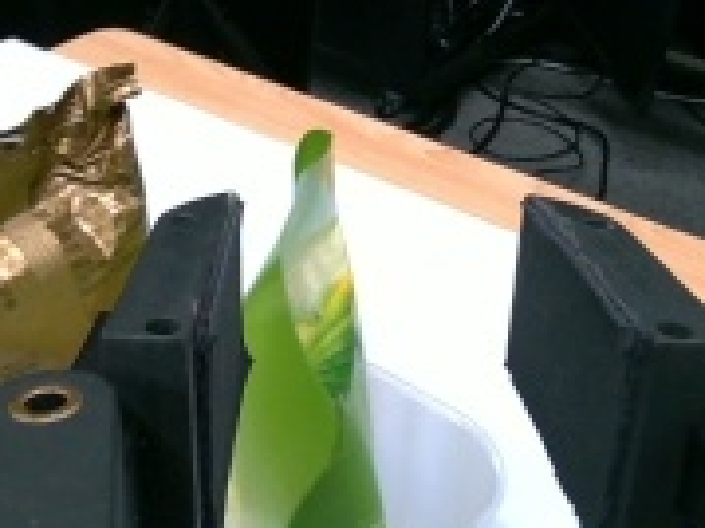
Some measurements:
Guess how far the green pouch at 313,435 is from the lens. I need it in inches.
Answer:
5.4 inches
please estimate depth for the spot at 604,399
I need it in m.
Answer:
0.083 meters
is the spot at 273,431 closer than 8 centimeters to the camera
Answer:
no
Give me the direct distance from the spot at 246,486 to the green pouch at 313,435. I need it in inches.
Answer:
0.8 inches
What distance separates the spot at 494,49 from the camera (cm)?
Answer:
195.6 centimeters
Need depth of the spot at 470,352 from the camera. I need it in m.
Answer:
0.398 meters
